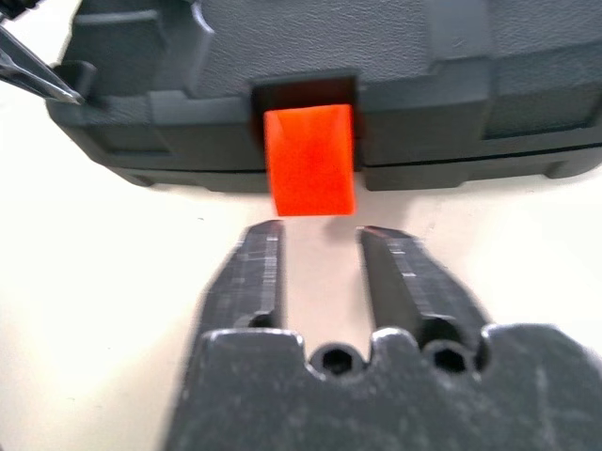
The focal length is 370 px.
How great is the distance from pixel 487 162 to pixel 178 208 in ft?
0.442

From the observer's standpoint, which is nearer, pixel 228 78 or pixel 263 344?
pixel 263 344

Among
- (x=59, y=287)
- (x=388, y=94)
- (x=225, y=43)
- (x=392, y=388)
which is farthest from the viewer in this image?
(x=59, y=287)

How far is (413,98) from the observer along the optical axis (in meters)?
0.107

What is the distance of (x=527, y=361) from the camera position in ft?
0.174

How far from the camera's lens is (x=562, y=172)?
0.130 m

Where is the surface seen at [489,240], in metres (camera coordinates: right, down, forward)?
(0.071, 0.006, 0.135)

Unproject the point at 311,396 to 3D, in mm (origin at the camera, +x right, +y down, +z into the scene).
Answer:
(2, 23, 50)

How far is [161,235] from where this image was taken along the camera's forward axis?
175 mm

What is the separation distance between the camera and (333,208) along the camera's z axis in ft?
0.386

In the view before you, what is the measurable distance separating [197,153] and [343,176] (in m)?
0.060

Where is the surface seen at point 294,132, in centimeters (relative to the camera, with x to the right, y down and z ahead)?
(0.0, -2.9, 11.6)

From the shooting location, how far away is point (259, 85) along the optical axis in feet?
0.392

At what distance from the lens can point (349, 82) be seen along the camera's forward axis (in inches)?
4.43

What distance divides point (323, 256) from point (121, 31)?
13.0cm

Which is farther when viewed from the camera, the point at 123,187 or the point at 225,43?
the point at 123,187

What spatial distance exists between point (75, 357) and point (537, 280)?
185mm

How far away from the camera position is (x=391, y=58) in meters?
0.112

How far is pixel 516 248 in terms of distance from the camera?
0.130 m

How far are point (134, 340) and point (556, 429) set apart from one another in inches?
5.98

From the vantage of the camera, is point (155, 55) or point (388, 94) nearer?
point (388, 94)

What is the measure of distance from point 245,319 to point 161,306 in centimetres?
10.8

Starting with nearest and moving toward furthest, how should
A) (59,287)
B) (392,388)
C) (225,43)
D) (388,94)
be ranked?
1. (392,388)
2. (388,94)
3. (225,43)
4. (59,287)
